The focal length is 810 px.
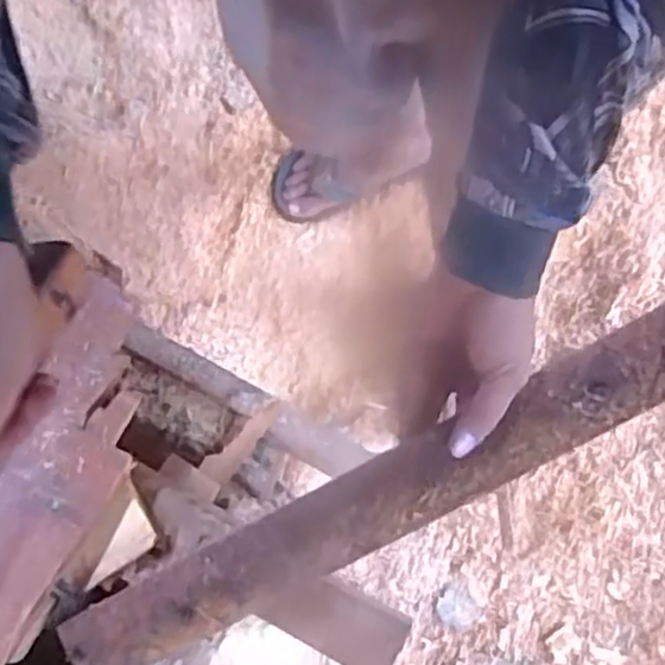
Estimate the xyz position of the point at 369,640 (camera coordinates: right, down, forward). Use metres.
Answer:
(0.026, 0.217, 0.554)

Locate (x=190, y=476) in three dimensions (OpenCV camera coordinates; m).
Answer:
(-0.115, 0.118, 0.658)

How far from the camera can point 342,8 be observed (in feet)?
1.989

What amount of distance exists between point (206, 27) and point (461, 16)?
84.3cm

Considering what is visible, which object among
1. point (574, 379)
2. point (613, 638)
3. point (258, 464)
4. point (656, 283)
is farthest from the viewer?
point (656, 283)

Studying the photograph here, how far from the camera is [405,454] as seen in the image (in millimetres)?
528

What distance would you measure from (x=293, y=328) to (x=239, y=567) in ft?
2.189

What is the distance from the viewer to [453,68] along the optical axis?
0.696 metres

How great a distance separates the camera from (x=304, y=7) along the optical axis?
0.609 m

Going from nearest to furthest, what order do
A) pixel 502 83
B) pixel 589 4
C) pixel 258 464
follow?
pixel 589 4, pixel 502 83, pixel 258 464

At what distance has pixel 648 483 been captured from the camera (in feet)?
3.513

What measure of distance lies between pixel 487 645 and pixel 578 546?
18.2 cm

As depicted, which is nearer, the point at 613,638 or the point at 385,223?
the point at 613,638

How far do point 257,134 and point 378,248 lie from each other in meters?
0.252

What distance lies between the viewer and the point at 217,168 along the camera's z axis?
4.070 ft

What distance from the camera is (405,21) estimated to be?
24.01 inches

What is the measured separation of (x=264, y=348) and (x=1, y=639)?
657 millimetres

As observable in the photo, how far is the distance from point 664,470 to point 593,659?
0.892ft

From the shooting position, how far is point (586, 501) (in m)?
1.071

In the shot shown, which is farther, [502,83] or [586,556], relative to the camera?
[586,556]

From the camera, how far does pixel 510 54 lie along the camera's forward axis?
1.399 feet

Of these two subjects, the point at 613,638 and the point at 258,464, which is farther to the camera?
the point at 613,638

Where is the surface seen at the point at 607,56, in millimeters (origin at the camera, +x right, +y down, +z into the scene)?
(133, -133, 394)
